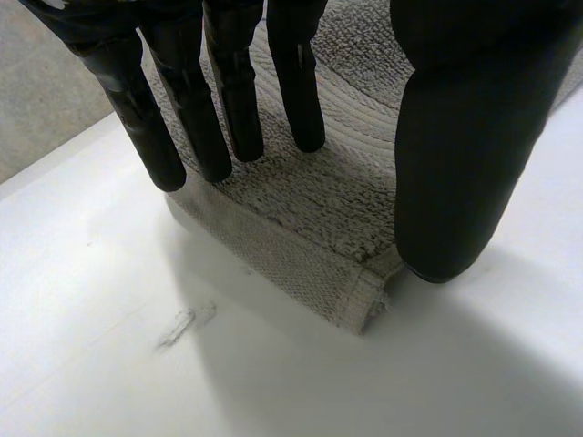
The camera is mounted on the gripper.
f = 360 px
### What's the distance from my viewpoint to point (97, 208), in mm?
~266 millimetres

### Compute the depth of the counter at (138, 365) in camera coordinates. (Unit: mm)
~131 millimetres

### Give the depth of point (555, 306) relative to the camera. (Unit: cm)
~9.3 centimetres

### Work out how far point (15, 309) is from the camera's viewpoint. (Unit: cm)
~20.1 centimetres

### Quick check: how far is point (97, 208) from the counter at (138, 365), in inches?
~6.9 inches

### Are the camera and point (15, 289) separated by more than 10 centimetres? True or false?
true

